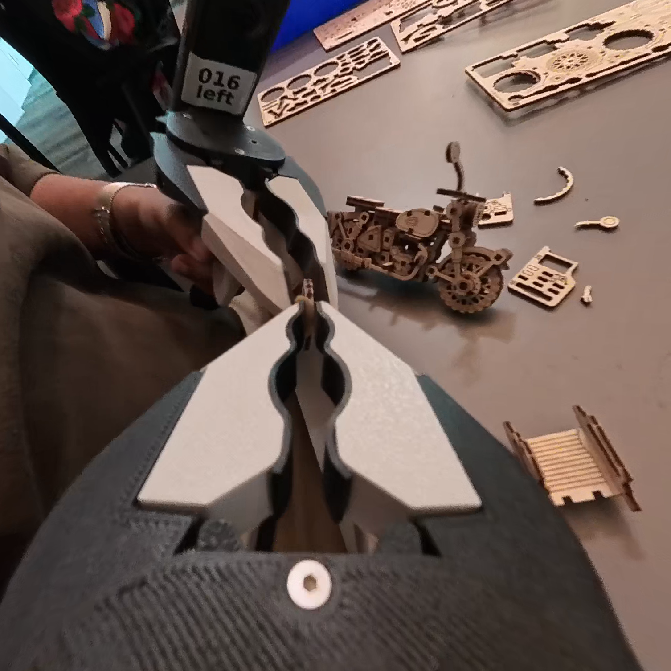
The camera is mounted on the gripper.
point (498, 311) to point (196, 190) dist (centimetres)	18
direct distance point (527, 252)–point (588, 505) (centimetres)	15
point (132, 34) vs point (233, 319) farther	point (132, 34)
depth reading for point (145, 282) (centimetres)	35
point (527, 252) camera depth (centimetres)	24
